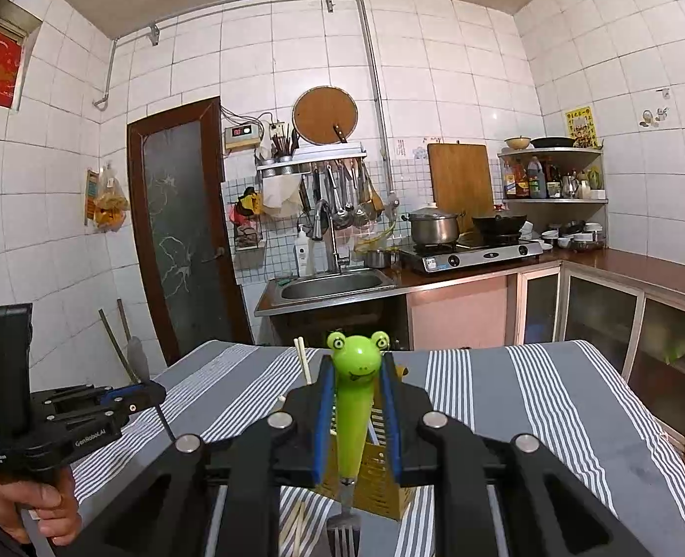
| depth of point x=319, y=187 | 62.0 inches |
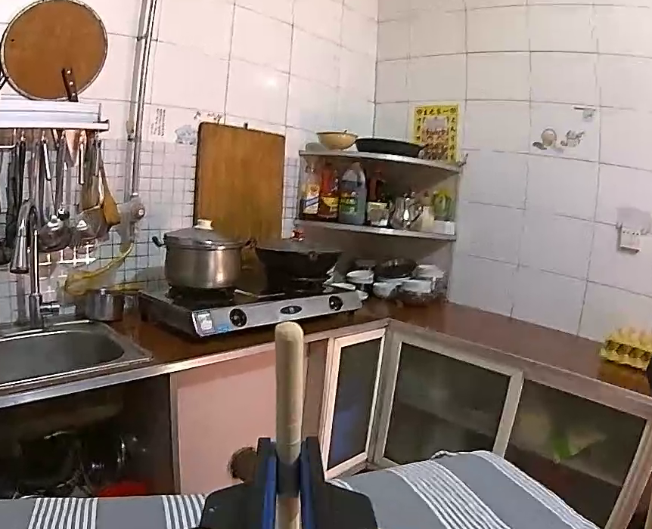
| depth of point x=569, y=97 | 68.7 inches |
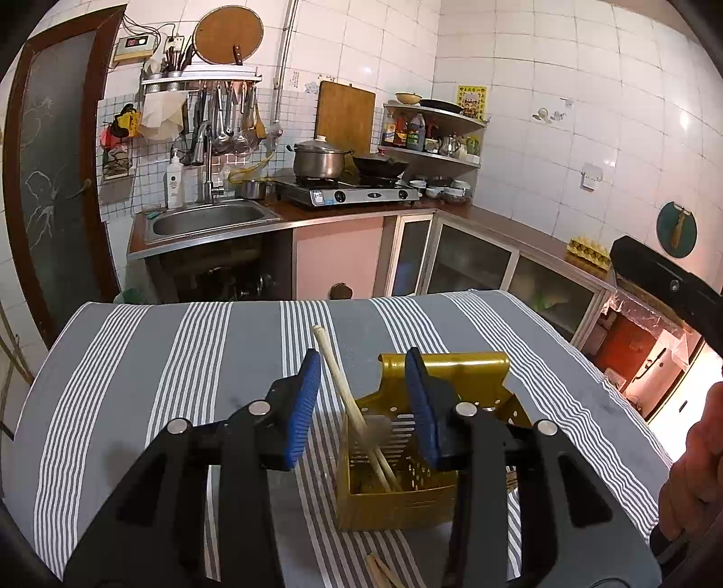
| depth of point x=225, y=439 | 2.4 inches |
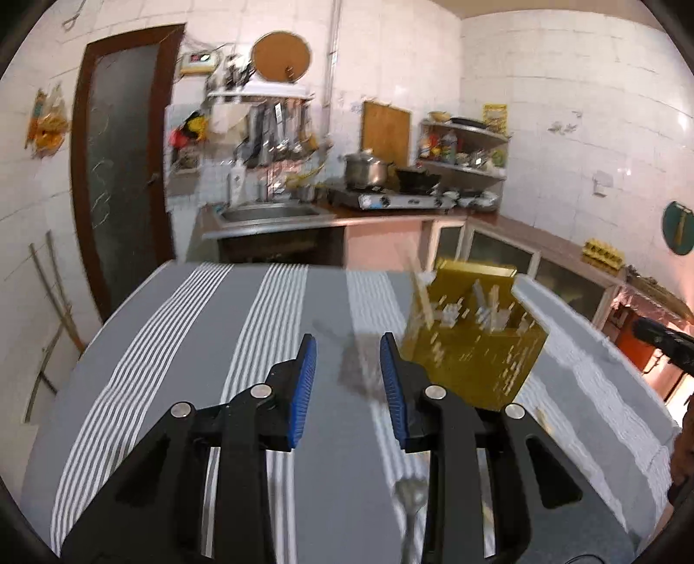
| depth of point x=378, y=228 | 51.4 inches |
